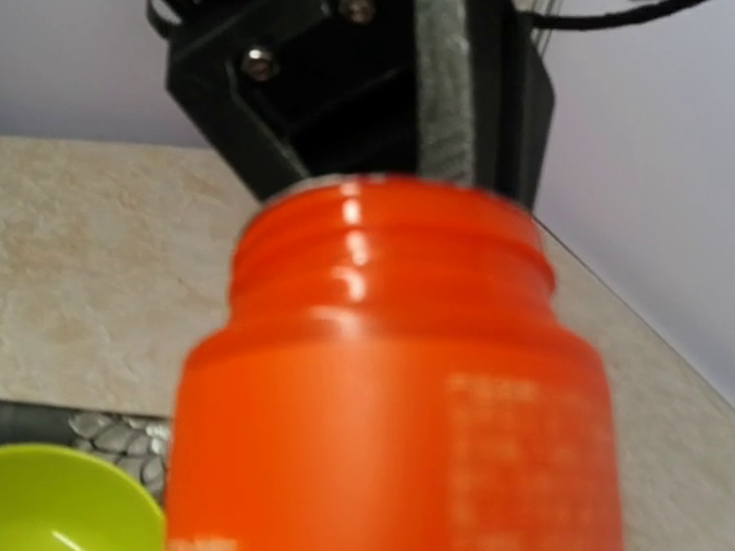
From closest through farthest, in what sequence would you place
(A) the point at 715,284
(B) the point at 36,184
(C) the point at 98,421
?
(C) the point at 98,421, (B) the point at 36,184, (A) the point at 715,284

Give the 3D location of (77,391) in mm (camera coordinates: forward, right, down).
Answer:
(392, -175, 70)

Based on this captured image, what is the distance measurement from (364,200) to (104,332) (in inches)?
16.46

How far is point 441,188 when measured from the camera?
7.2 centimetres

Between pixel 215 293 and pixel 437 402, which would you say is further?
pixel 215 293

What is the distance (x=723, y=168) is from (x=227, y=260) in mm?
480

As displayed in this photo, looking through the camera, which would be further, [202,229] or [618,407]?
[202,229]

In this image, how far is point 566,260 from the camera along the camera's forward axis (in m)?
0.750

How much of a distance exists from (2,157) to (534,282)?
2.168 ft

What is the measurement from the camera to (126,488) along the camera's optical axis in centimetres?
27.8

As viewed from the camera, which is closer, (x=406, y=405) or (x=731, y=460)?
(x=406, y=405)

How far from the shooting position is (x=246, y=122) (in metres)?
0.119

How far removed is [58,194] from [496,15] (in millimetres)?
553

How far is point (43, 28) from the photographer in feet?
2.122

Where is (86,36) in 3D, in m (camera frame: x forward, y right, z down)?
(0.669, -0.295, -0.250)

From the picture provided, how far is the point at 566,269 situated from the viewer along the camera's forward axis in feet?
2.392

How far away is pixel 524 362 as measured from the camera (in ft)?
0.197

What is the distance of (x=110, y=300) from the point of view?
1.561 ft

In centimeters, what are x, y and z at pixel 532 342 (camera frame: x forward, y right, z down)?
(6.2, 1.5, 0.6)

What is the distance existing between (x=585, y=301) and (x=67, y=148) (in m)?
0.547

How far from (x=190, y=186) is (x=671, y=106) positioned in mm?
506

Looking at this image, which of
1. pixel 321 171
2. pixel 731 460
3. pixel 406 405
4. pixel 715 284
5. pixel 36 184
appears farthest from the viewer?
pixel 715 284

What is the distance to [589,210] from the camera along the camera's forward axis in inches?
31.27
